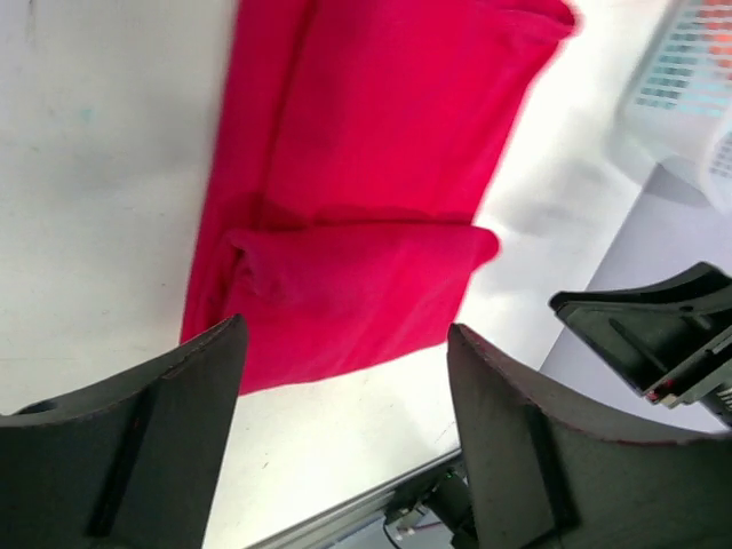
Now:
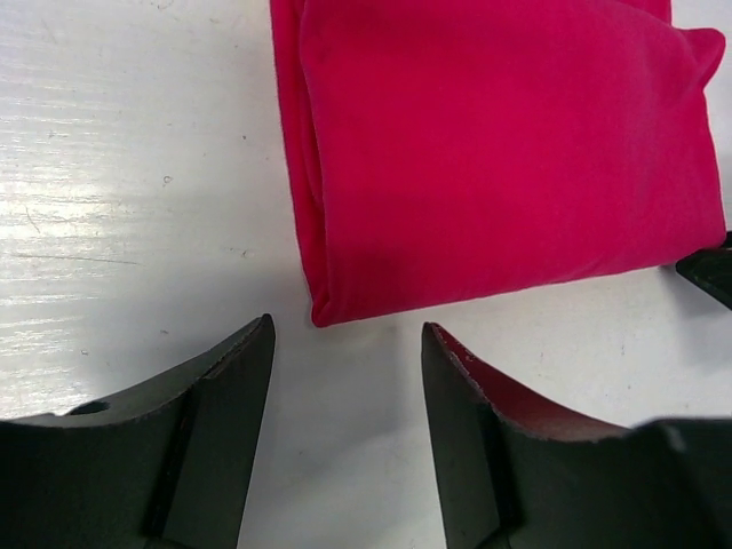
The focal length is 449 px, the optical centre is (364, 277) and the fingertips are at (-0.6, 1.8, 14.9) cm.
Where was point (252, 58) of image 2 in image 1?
[176, 228]
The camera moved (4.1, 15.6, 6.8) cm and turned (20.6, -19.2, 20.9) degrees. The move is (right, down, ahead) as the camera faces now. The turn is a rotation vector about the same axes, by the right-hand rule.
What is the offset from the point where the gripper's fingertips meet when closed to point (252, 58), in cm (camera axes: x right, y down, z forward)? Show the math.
Match in image 1: (176, 228)
Lens distortion: small
With the camera's turn undone = (176, 228) rotated by (-20.6, 19.2, -20.9) degrees = (355, 430)
Disparity in y = 430 - 58 = 372 px
Pixels from centre = 430 - 277 = 153 px
Depth = (focal length · move down - pixels from centre · move ahead) / disparity = (449 · 15.6 - 153 · 6.8) / 372 = (7004.4 - 1040.4) / 372 = 5964 / 372 = 16.0 cm
Right of the camera = (x - centre x) · depth / focal length = (252 - 364) · 16.0 / 449 = -4.0 cm
Down from the camera = (y - centre y) · depth / focal length = (58 - 277) · 16.0 / 449 = -7.8 cm
Offset = (right, down, depth) - fingertips = (-4.0, -7.8, 16.0) - (-0.6, 1.8, 14.9) = (-3.4, -9.6, 1.1) cm
If I closed now, would that point be between the fingertips? no
